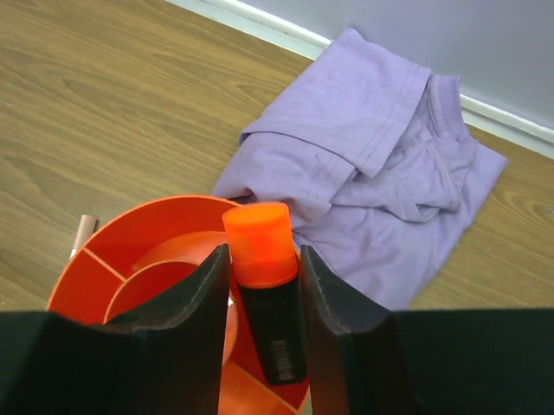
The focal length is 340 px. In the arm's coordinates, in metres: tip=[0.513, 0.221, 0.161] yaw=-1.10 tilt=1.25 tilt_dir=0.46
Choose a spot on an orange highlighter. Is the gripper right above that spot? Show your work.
Orange highlighter: pixel (264, 277)
Going straight down, the gripper lands at: (265, 254)
Error right in the image ~ -0.001 m
Error up in the image ~ -0.012 m
Image right, in the arm's axes = (cos(yaw), sin(yaw)) = (cos(-1.10), sin(-1.10)) = (0.454, -0.891)
Image up, in the arm's axes = (-sin(yaw), cos(yaw)) = (0.891, 0.454)
Move = error right * image right + error up * image up = -0.001 * (0.454, -0.891) + (-0.012) * (0.891, 0.454) = (-0.011, -0.005) m
Goal = tip + move = (0.513, 0.221) + (-0.011, -0.005) = (0.502, 0.216) m
Length of the move = sqrt((-0.011)**2 + (-0.005)**2) = 0.012 m
Lined up (within 0.02 m)? 0.012 < 0.02, so yes
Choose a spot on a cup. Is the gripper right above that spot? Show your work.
Cup: pixel (164, 217)
Going straight down, the gripper lands at: (265, 254)
Error right in the image ~ -0.063 m
Error up in the image ~ 0.038 m
Image right, in the arm's axes = (cos(yaw), sin(yaw)) = (cos(-1.10), sin(-1.10)) = (0.454, -0.891)
Image up, in the arm's axes = (-sin(yaw), cos(yaw)) = (0.891, 0.454)
Move = error right * image right + error up * image up = -0.063 * (0.454, -0.891) + 0.038 * (0.891, 0.454) = (0.005, 0.073) m
Goal = tip + move = (0.513, 0.221) + (0.005, 0.073) = (0.518, 0.294) m
Length of the move = sqrt(0.005**2 + 0.073**2) = 0.073 m
Lined up (within 0.02 m)? 0.073 >= 0.02, so no
